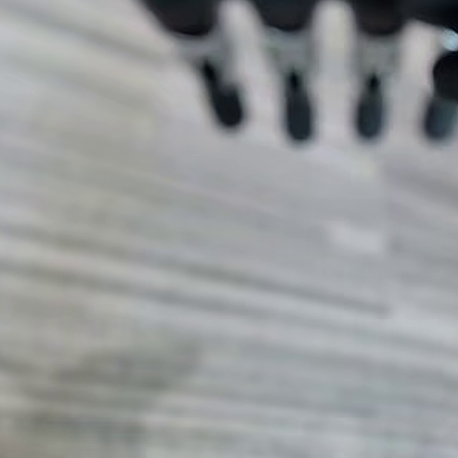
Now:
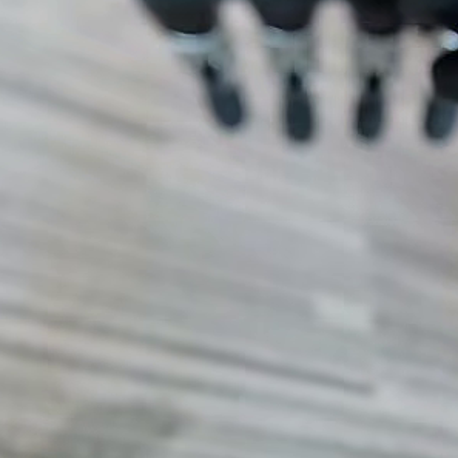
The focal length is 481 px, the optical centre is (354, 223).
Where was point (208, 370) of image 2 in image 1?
[228, 292]
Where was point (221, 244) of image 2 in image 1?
[230, 170]
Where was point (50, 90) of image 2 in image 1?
[37, 7]
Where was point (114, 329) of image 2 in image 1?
[130, 251]
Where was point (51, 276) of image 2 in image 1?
[60, 199]
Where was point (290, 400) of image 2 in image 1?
[311, 320]
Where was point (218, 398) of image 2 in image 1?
[240, 318]
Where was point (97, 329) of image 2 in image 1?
[113, 251]
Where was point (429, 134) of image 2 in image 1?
on the gripper
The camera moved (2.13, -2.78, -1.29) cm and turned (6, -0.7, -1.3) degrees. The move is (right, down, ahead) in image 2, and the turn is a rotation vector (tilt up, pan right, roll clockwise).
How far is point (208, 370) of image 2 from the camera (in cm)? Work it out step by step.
Same point in image 1: (228, 292)
Lens distortion: small
With the camera's turn undone = (228, 292) rotated by (-6, 0.7, 1.3) degrees = (230, 341)
Shift in y = 341 - 370 = -29 px
Pixels from centre = 341 - 223 = 118 px
Depth = (focal length × move down - pixels from centre × move ahead) / shift = (481 × (-2.78) - 118 × (-1.29)) / (-29) = (-1337.18 - (-152.22)) / (-29) = -1184.96 / (-29) = 40.9 cm
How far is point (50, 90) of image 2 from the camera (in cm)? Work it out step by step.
Same point in image 1: (37, 7)
Lens distortion: small
With the camera's turn undone = (37, 7) rotated by (-6, 0.7, 1.3) degrees = (62, 60)
Shift in y = 60 - 90 = -30 px
Pixels from centre = 60 - 223 = -163 px
Depth = (focal length × move down - pixels from centre × move ahead) / shift = (481 × (-2.78) - (-163) × (-1.29)) / (-30) = (-1337.18 - 210.27) / (-30) = -1547.45 / (-30) = 51.6 cm
